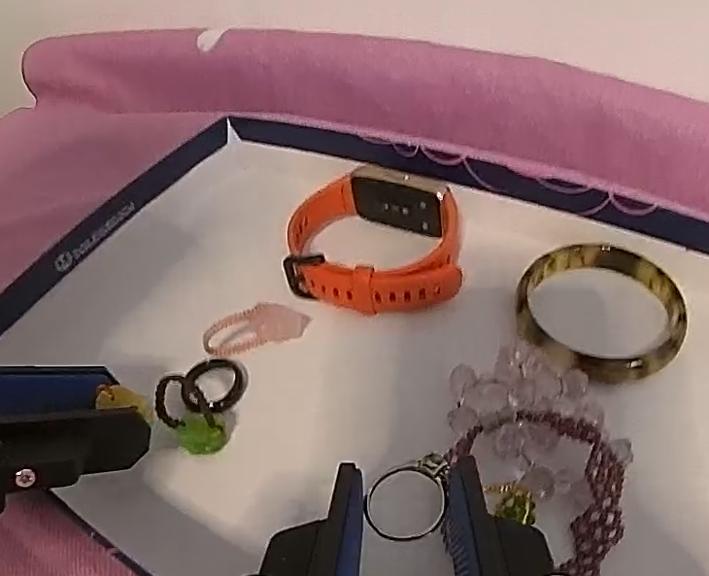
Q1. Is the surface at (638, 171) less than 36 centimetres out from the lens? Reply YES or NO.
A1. YES.

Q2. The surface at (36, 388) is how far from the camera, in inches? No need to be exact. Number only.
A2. 6

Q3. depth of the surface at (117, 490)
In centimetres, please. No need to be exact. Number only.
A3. 17

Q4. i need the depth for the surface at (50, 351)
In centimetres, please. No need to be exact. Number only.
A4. 22

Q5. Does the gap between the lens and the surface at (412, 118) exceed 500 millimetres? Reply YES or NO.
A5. NO.

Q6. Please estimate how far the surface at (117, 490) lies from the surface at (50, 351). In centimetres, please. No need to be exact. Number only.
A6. 8

